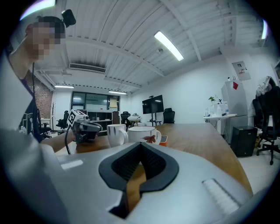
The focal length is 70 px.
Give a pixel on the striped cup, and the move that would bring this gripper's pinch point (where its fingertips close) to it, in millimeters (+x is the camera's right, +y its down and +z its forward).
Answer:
(115, 134), offset (-88, 33, 116)

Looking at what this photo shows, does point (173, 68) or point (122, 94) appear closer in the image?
point (173, 68)

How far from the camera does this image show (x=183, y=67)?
2210mm

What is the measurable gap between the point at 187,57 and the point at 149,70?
1.701 m

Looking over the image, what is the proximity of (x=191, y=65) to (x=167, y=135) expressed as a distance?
10.066 ft

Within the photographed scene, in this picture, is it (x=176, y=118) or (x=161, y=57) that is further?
(x=176, y=118)

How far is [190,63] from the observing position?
1943 millimetres

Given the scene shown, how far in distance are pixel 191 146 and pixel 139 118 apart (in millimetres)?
2796

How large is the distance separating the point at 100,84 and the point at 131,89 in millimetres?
2115

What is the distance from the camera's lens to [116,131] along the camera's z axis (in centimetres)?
22.5

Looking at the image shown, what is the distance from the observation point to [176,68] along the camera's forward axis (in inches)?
96.21

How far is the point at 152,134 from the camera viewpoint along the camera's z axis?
0.147 m

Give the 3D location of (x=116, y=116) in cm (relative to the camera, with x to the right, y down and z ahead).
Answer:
(-80.9, 21.9, 207.5)

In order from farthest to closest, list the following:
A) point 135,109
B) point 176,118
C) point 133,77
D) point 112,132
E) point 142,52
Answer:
1. point 135,109
2. point 133,77
3. point 176,118
4. point 142,52
5. point 112,132

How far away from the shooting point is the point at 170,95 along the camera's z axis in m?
2.708

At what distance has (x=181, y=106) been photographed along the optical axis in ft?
7.719

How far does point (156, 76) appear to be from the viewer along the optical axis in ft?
10.718

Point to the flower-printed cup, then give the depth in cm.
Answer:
[142, 134], 14.1 cm

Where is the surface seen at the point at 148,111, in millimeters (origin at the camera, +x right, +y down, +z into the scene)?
(354, 71, 3221)
